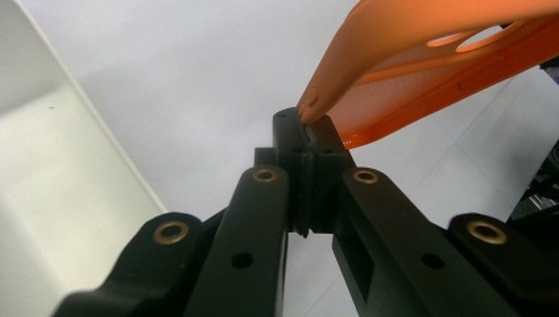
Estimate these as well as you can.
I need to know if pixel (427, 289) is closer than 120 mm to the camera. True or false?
True.
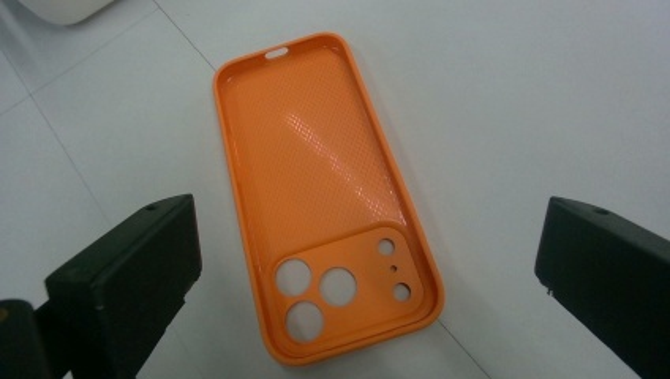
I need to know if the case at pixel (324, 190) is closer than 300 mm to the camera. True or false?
True.
